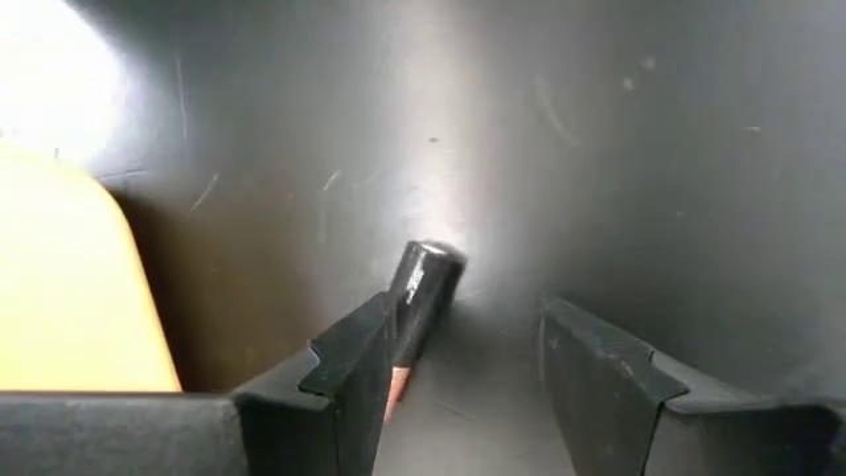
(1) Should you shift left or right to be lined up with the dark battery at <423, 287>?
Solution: Left.
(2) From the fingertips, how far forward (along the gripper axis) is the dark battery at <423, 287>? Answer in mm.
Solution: About 11 mm.
